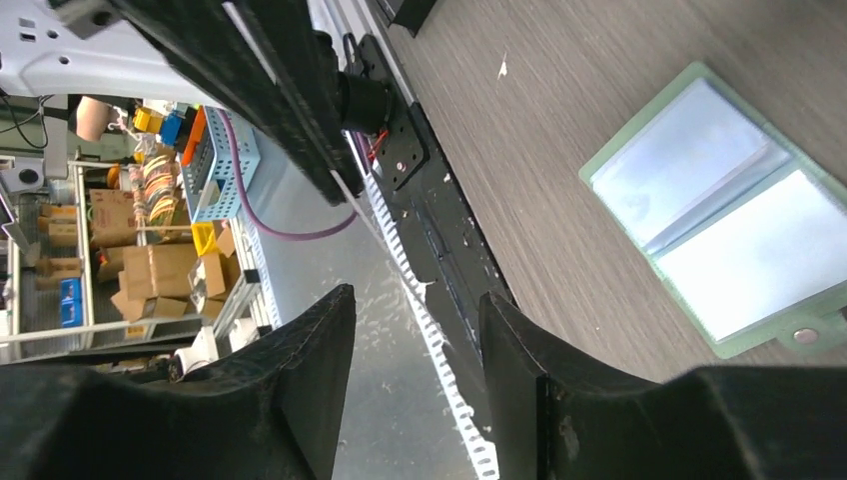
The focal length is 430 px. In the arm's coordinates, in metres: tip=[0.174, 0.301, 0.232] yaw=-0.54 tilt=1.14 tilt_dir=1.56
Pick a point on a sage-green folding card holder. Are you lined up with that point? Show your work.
Sage-green folding card holder: pixel (777, 177)
Where the gripper would land if lowered vertically: (653, 273)
Offset right in the image ≈ 0.068 m
Offset up in the image ≈ 0.057 m
Image right, in the arm's axes = (cos(yaw), sin(yaw)) = (cos(-0.54), sin(-0.54)) = (0.858, -0.514)
Image up, in the arm's axes = (-sin(yaw), cos(yaw)) = (0.514, 0.858)
Move = offset right × image right + offset up × image up = 0.068 × (0.858, -0.514) + 0.057 × (0.514, 0.858) = (0.088, 0.014) m
Target = tip + move = (0.174, 0.301) + (0.088, 0.014) = (0.262, 0.315) m
Length of the move = √(0.088² + 0.014²) = 0.089 m
Lined up (within 0.02 m)? 0.089 ≥ 0.02, so no
